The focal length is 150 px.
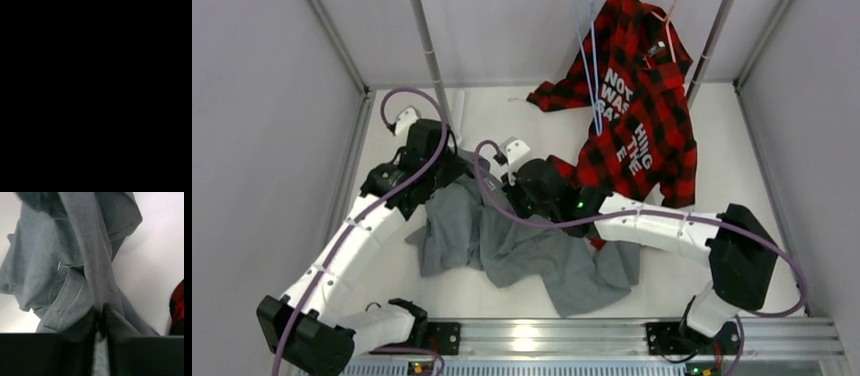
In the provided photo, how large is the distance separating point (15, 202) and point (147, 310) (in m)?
0.405

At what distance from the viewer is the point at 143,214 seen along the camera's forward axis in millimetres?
327

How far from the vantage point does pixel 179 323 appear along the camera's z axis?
264 mm

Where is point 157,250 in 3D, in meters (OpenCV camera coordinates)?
(0.138, -0.071, 0.309)

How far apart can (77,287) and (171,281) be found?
0.684ft

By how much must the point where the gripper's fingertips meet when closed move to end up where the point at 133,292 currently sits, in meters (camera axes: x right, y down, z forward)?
(0.076, -0.004, 0.154)

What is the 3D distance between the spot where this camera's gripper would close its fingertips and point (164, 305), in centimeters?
19.7

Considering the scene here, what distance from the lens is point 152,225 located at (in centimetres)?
31.9

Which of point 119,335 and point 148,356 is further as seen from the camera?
point 119,335

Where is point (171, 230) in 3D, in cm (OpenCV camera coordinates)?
(17.2, -11.6, 31.1)

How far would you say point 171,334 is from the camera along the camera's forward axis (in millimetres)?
267

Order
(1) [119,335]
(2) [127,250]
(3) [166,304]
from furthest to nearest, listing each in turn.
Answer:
(2) [127,250]
(3) [166,304]
(1) [119,335]

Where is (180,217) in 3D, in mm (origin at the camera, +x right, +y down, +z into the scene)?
(194, -146, 312)

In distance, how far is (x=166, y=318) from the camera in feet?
0.931

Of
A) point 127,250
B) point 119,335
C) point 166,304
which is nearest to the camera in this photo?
point 119,335

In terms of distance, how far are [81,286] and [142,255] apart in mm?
185

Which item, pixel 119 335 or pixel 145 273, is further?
pixel 145 273

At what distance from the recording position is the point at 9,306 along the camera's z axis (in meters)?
0.341

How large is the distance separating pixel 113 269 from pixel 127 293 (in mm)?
58

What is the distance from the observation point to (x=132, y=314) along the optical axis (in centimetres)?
28.4

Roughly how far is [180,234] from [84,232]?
291 millimetres

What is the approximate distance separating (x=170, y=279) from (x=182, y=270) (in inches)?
1.31

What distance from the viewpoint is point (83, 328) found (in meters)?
0.087

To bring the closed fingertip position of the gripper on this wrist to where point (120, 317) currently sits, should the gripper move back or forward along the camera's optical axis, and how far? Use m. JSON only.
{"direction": "back", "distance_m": 0.043}

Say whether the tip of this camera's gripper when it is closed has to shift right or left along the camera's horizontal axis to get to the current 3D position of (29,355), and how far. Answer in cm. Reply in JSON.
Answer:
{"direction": "left", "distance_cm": 2.2}

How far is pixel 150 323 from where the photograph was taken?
0.943 ft

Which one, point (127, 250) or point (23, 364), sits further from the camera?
point (127, 250)
